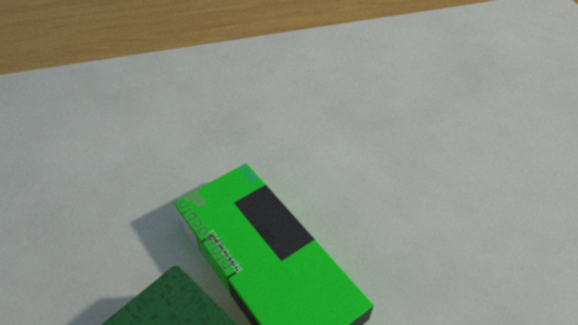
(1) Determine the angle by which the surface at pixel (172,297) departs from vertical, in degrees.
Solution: 90°
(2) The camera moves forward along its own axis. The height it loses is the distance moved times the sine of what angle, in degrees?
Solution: 49°
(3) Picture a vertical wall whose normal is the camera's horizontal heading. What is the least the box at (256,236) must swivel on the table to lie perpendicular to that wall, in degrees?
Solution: 37°
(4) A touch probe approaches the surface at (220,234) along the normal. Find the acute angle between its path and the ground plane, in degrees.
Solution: 90°
